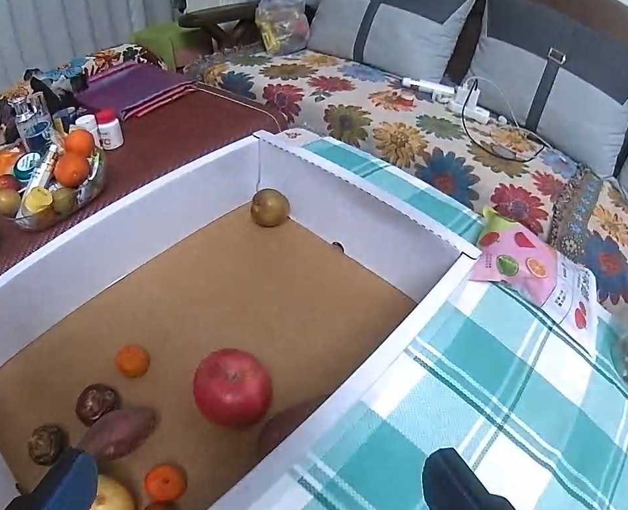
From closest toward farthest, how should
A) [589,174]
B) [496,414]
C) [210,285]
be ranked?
1. [496,414]
2. [210,285]
3. [589,174]

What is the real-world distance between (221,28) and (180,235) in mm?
1222

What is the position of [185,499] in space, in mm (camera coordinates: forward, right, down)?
(279, -104, 201)

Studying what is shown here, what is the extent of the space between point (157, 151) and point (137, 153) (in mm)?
45

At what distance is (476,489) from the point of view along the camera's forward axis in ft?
0.277

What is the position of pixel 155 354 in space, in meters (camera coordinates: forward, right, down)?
(0.377, -0.159, 0.098)

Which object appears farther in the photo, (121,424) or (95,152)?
(95,152)

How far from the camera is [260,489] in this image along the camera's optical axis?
0.214 metres

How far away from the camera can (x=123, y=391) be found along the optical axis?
0.344 meters

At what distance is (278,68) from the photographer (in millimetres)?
1240

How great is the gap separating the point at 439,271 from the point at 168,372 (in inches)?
11.65

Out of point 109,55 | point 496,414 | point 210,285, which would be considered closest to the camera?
point 496,414

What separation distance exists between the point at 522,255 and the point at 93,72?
4.176 feet

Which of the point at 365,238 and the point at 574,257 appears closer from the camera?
the point at 365,238

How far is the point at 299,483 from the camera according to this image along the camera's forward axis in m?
0.307

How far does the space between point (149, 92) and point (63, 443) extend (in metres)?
0.971

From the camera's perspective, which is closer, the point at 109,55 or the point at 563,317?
the point at 563,317

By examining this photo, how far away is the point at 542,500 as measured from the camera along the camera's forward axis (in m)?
0.304

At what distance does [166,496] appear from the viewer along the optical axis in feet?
0.879

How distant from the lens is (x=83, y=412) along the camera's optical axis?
0.303 meters

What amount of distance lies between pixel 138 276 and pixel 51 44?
2.720 meters

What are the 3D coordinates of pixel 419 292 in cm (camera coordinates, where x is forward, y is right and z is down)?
(45.4, 12.1, 4.0)

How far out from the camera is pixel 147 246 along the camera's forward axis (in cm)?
45.2
